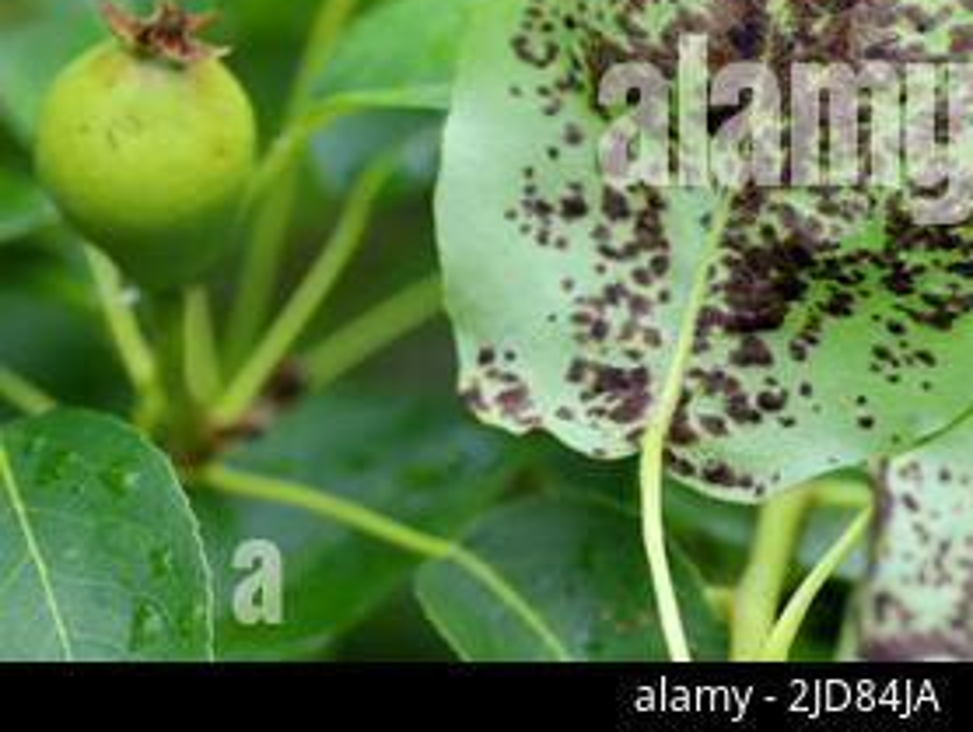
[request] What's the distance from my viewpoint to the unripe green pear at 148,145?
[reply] The unripe green pear at 148,145 is at a depth of 32.1 cm.
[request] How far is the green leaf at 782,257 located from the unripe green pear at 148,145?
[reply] Straight-line distance, the green leaf at 782,257 to the unripe green pear at 148,145: 5.8 cm.
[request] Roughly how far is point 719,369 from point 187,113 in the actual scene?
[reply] Point 187,113 lies at a distance from point 719,369 of about 5.3 cm.
